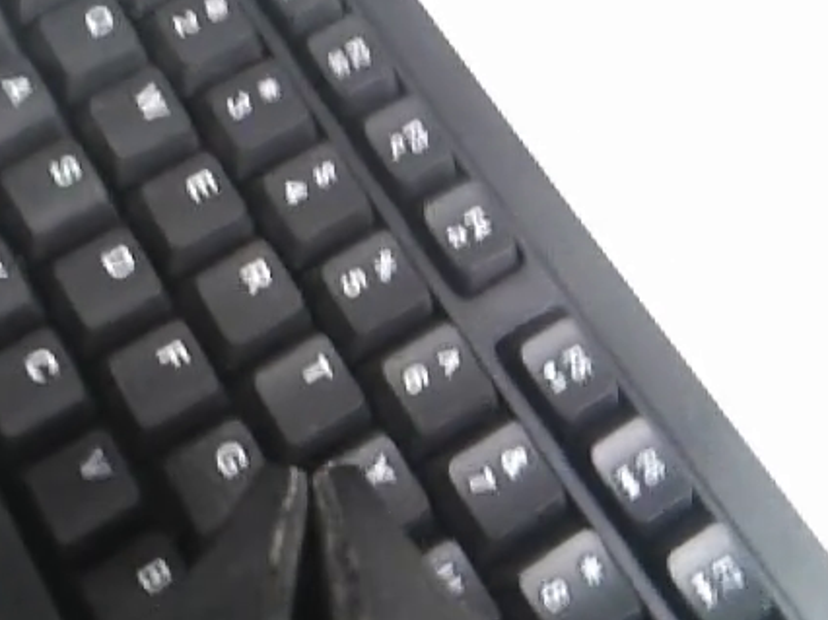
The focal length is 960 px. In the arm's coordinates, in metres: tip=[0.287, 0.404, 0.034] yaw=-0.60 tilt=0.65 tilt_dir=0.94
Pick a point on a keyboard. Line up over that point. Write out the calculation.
Keyboard: at (96, 201)
Where the gripper would land: (298, 587)
Error right in the image ≈ -0.034 m
Error up in the image ≈ 0.063 m
Image right, in the arm's axes = (cos(yaw), sin(yaw)) = (cos(-0.60), sin(-0.60)) = (0.825, -0.565)
Image up, in the arm's axes = (-sin(yaw), cos(yaw)) = (0.565, 0.825)
Move = error right * image right + error up * image up = -0.034 * (0.825, -0.565) + 0.063 * (0.565, 0.825) = (0.008, 0.071) m
New position = tip + move = (0.287, 0.404) + (0.008, 0.071) = (0.295, 0.475) m
Length of the move = sqrt(0.008^2 + 0.071^2) = 0.071 m
Lined up before the move (within 0.02 m)? 0.071 >= 0.02, so no
